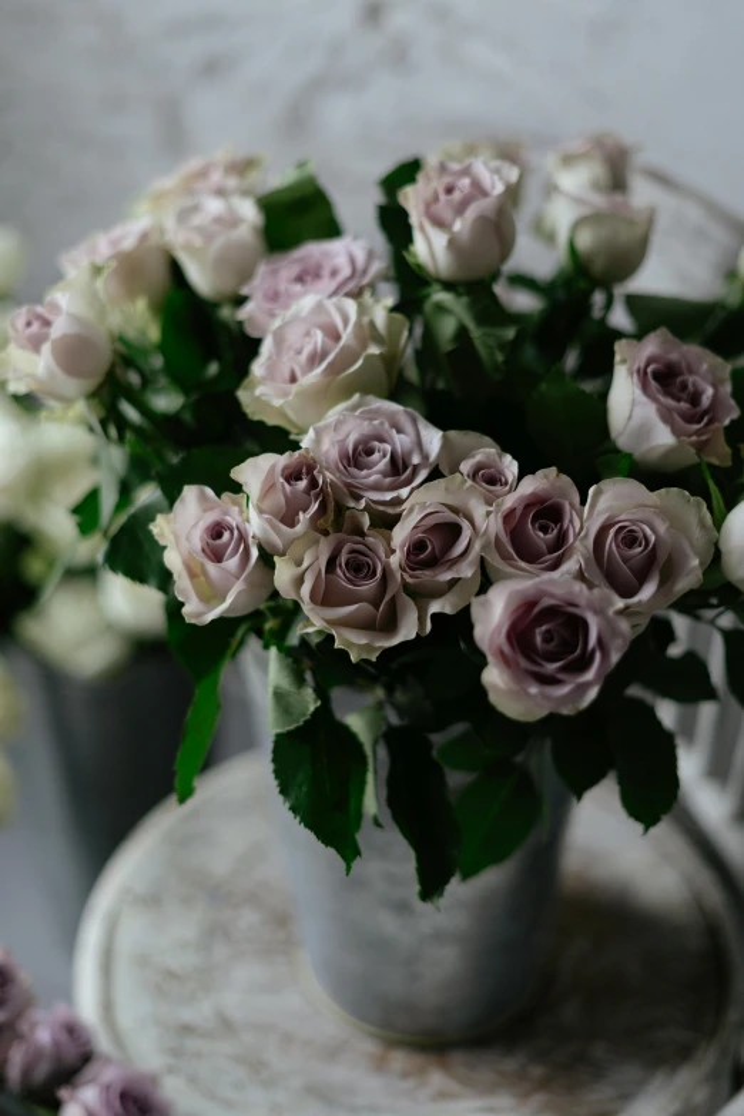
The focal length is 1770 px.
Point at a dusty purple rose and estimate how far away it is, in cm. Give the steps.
Position in the image: (441, 546)
Endpoints: (425, 634), (449, 476)
Apparent size = sqrt((449 - 425)^2 + (634 - 476)^2) = 160 px
True size ≈ 5.6 cm
Depth = focal length * true size / apparent size = 1770 * 5.6 / 160 = 62.0 cm
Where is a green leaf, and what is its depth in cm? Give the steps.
Position in the image: (422, 808)
Endpoints: (404, 727), (442, 894)
Apparent size = sqrt((442 - 404)^2 + (894 - 727)^2) = 171 px
True size ≈ 6.9 cm
Depth = focal length * true size / apparent size = 1770 * 6.9 / 171 = 71.4 cm
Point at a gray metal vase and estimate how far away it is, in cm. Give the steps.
Position in the image: (412, 935)
Endpoints: (252, 733), (532, 998)
Apparent size = sqrt((532 - 252)^2 + (998 - 733)^2) = 386 px
True size ≈ 18.1 cm
Depth = focal length * true size / apparent size = 1770 * 18.1 / 386 = 83.0 cm
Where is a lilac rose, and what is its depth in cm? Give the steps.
Position in the image: (546, 644)
Endpoints: (488, 660), (627, 623)
Apparent size = sqrt((627 - 488)^2 + (660 - 623)^2) = 144 px
True size ≈ 4.9 cm
Depth = focal length * true size / apparent size = 1770 * 4.9 / 144 = 60.2 cm
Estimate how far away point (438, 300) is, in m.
0.719
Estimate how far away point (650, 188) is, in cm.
98.9
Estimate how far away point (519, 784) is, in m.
0.742
